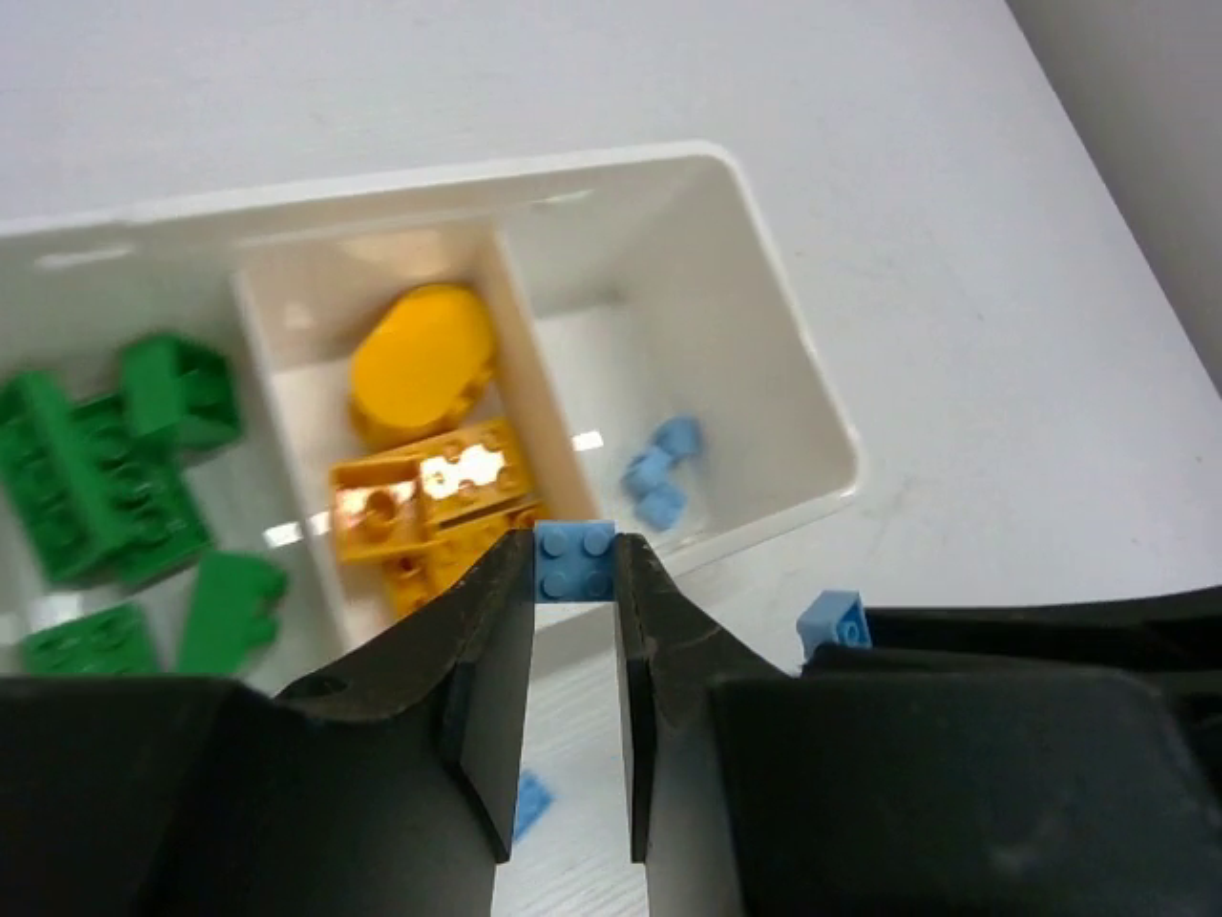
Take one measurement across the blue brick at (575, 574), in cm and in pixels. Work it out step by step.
Actual span ≈ 1.6 cm
Edge pixels: (574, 523), (577, 603)
Apparent span = √((577 − 574)² + (603 − 523)²) = 80 px
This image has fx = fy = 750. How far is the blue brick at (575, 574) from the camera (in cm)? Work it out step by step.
Depth = focal length × actual span / apparent span = 750 × 1.6 / 80 = 15.0 cm
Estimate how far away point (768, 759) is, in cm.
3.2
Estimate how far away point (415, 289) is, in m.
0.28
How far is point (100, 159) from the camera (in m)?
0.29
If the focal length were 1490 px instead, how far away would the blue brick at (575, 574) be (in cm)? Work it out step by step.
Depth = focal length × actual span / apparent span = 1490 × 1.6 / 80 = 29.8 cm
